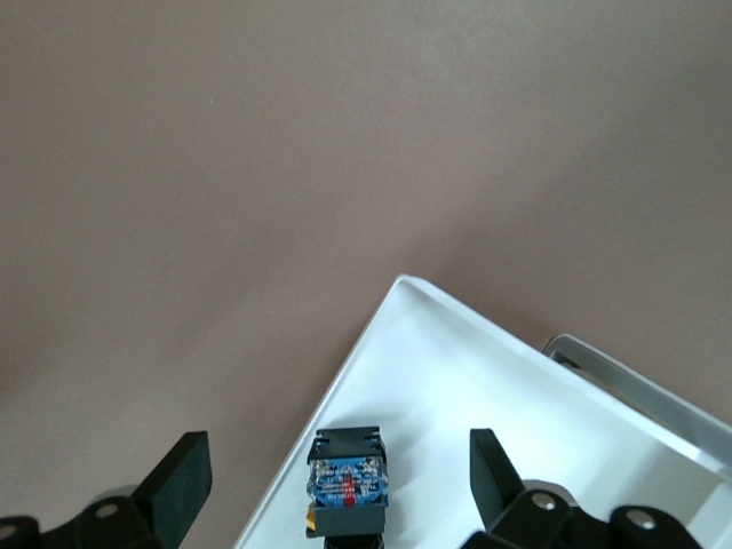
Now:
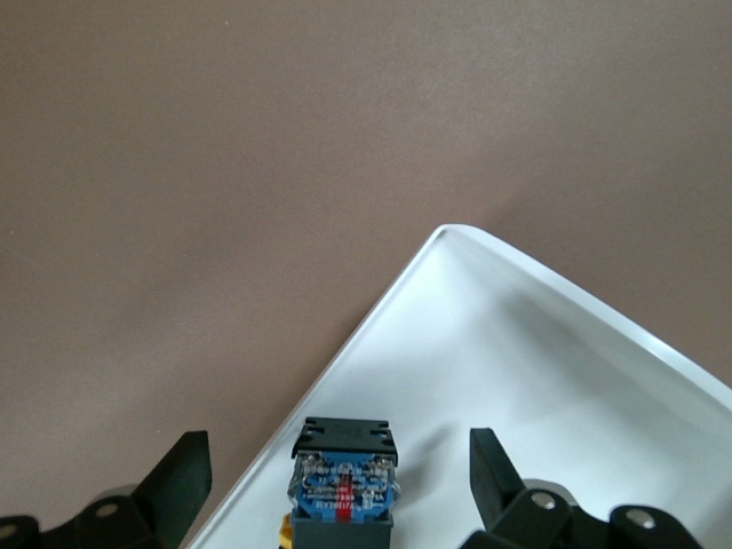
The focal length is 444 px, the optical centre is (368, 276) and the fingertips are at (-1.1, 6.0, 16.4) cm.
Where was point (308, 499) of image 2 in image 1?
[321, 493]
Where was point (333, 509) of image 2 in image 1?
[341, 499]
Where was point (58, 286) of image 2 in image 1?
[110, 335]
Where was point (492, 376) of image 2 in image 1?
[461, 383]
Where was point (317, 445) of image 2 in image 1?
[323, 455]
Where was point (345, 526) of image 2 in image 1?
[351, 510]
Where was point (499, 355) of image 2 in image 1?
[464, 366]
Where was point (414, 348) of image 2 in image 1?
[393, 368]
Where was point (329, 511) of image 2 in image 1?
[338, 500]
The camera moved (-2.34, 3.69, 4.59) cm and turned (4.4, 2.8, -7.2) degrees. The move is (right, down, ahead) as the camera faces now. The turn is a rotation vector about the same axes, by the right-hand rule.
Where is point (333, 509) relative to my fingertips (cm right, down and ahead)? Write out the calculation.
In image 1: (341, 499)
Lens distortion: small
Corrected for the turn = (341, 499) rotated by (-4.4, -2.8, 7.2) degrees = (286, 538)
Shift in x = 286 - 333 = -47 px
Pixels from centre = 286 - 368 = -82 px
Depth = (focal length × move right - pixels from centre × move ahead) / shift = (444 × (-2.34) - (-82) × 4.59) / (-47) = (-1038.96 - (-376.38)) / (-47) = -662.58 / (-47) = 14.1 cm
Right of the camera = (x - centre x) × depth / focal length = (333 - 368) × 14.1 / 444 = -1.1 cm
Down from the camera = (y - centre y) × depth / focal length = (509 - 276) × 14.1 / 444 = 7.4 cm
From the fingertips = (right, down, depth) - fingertips = (-1.1, 7.4, 14.1) - (-1.1, 6.0, 16.4) = (0.0, 1.4, -2.3) cm
Between the fingers? maybe
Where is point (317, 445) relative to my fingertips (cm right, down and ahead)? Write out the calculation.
In image 1: (323, 455)
Lens distortion: small
Corrected for the turn = (323, 455) rotated by (-4.4, -2.8, 7.2) degrees = (274, 489)
Shift in y = 489 - 445 = 44 px
Pixels from centre = 489 - 276 = 213 px
Depth = (focal length × move down - pixels from centre × move ahead) / shift = (444 × 3.69 - 213 × 4.59) / 44 = (1638.36 - 977.67) / 44 = 660.69 / 44 = 15.0 cm
Right of the camera = (x - centre x) × depth / focal length = (317 - 368) × 15.0 / 444 = -1.7 cm
Down from the camera = (y - centre y) × depth / focal length = (445 - 276) × 15.0 / 444 = 5.7 cm
From the fingertips = (right, down, depth) - fingertips = (-1.7, 5.7, 15.0) - (-1.1, 6.0, 16.4) = (-0.6, -0.3, -1.4) cm
Between the fingers? yes
